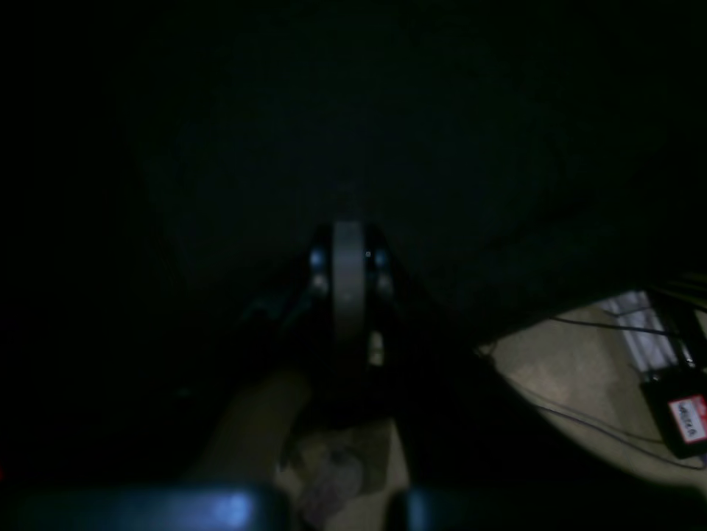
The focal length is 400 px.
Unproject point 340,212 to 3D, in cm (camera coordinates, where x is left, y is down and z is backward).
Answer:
(0.5, -2.0, -15.0)

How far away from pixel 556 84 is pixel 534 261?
0.058 m

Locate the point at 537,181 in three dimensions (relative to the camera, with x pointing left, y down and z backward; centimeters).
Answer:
(-6.2, -2.8, -13.6)

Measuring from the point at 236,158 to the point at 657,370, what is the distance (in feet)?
2.690

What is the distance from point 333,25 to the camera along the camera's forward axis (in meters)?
0.146

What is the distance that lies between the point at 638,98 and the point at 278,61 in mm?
123

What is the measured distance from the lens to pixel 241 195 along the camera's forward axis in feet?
0.514

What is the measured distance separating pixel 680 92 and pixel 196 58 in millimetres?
169

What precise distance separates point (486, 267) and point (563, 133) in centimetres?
5.0

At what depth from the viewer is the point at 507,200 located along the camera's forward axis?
139mm

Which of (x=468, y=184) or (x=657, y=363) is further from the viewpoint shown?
(x=657, y=363)

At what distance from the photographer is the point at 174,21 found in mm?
158

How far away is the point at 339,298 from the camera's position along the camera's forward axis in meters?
0.098

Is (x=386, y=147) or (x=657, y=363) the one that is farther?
(x=657, y=363)

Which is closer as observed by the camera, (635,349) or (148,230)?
(148,230)

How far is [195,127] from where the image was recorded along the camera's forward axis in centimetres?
15.9

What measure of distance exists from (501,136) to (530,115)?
0.036ft

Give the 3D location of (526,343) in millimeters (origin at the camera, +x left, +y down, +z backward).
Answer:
(-348, 156, -809)

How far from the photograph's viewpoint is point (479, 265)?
0.464 feet

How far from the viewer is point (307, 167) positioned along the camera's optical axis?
0.151 meters

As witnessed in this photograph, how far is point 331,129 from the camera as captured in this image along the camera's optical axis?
14.9 cm
